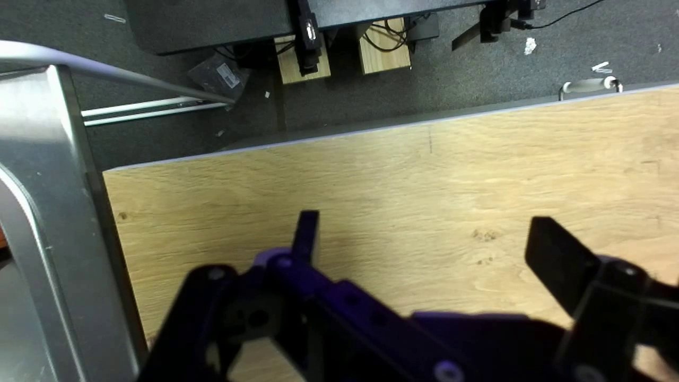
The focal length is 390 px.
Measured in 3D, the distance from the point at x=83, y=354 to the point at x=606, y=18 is 165.1cm.
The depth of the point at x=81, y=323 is 35.3cm.
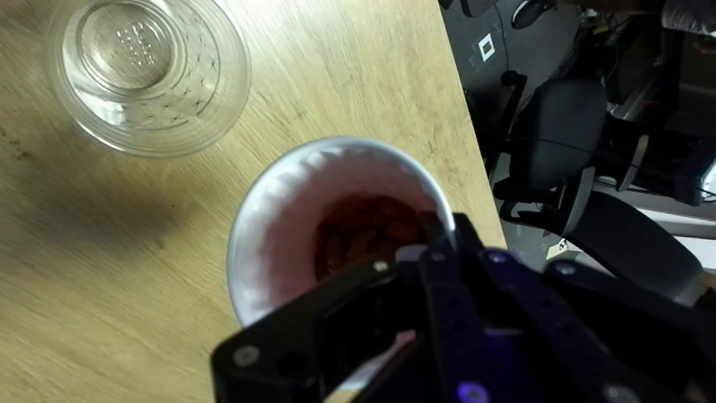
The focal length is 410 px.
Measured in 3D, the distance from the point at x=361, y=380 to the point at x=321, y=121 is 33.3cm.
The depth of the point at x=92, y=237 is 33.6cm.
